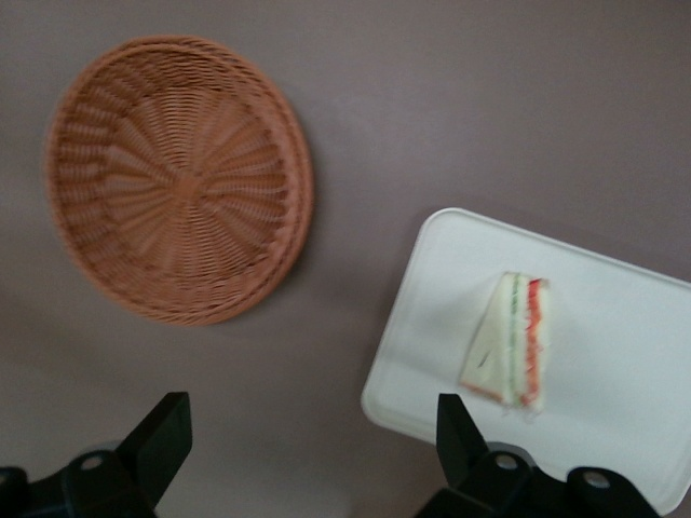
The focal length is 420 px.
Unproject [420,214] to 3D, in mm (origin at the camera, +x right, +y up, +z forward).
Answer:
(79, 55, 459)

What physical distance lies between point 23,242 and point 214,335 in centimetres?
26.6

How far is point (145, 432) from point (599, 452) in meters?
0.53

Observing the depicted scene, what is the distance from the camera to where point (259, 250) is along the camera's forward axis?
467mm

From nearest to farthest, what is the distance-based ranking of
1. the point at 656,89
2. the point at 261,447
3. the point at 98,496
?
1. the point at 98,496
2. the point at 656,89
3. the point at 261,447

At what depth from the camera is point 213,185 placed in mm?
463

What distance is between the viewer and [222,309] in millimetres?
443

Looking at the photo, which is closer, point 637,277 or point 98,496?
point 98,496

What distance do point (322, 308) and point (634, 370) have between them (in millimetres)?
355

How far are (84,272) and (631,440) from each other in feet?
2.10

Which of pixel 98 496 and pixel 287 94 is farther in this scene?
pixel 287 94

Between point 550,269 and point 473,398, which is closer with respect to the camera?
point 550,269

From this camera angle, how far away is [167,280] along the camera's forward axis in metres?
0.48

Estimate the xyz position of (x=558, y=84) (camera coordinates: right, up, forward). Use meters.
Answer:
(0.214, 0.183, 0.424)

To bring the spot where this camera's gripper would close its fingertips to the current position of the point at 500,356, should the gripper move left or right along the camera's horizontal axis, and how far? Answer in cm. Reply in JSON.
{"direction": "right", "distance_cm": 16.5}

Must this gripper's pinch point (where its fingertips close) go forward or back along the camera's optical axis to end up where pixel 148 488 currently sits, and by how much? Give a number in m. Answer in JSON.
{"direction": "back", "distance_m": 0.046}

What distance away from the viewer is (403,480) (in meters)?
0.51

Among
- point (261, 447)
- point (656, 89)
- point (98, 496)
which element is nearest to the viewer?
point (98, 496)

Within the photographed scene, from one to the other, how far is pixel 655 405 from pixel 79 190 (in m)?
0.69

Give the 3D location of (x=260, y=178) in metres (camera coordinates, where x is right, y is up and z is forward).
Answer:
(-0.096, 0.094, 0.456)

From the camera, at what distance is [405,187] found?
0.46 meters

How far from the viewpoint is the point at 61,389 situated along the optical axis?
544 millimetres

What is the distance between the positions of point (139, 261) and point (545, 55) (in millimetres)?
493

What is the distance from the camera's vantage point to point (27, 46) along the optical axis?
0.48 meters

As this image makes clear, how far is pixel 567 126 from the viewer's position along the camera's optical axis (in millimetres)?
429

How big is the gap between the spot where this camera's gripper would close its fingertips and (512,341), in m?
0.30

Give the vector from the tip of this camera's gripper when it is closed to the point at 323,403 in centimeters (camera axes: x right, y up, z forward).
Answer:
(-1.8, -11.6, 34.4)
